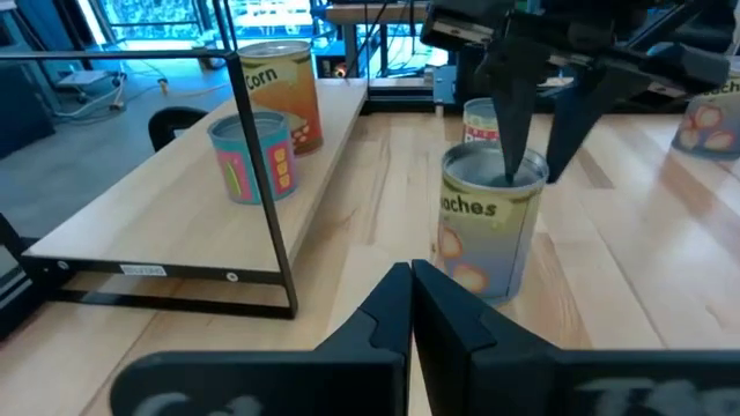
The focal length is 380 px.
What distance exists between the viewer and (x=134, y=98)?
3079 mm

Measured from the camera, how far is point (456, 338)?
0.064 m

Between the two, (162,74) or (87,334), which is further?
(162,74)

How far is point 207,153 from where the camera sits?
38.8 cm

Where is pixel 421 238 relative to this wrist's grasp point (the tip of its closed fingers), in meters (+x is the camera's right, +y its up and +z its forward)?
(0.032, -0.005, 0.221)

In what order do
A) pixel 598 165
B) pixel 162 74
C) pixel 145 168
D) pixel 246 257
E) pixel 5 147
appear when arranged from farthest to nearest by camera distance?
1. pixel 162 74
2. pixel 5 147
3. pixel 598 165
4. pixel 145 168
5. pixel 246 257

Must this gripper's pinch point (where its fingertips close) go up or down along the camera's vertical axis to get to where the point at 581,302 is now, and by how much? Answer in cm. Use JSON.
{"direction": "down", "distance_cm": 4.6}

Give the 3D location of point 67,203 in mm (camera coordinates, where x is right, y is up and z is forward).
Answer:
(-1507, 38, 1826)

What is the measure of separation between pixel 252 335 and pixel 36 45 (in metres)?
3.765

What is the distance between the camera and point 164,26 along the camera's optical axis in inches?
138.93

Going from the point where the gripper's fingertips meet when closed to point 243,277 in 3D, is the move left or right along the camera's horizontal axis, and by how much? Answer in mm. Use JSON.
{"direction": "left", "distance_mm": 97}

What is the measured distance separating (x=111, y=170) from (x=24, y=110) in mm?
910

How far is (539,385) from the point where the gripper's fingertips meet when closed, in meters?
0.071

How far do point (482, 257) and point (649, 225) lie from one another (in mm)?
201

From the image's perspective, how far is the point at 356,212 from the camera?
0.368 meters

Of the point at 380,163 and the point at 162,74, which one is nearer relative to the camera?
the point at 380,163

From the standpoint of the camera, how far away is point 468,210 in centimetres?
22.5

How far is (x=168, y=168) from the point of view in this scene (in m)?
0.366

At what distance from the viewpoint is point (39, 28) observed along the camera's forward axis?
293.0cm

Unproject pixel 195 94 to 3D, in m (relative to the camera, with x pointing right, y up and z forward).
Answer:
(-1.435, 0.949, 3.009)

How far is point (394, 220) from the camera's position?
13.97 inches

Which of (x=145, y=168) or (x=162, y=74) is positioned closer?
(x=145, y=168)

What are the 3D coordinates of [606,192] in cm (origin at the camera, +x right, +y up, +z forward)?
(23.7, 2.0, 37.9)

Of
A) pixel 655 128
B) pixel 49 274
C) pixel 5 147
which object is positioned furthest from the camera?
pixel 5 147

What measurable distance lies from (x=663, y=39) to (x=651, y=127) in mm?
115

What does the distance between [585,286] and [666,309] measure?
0.168 feet

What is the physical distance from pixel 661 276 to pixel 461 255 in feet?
0.551
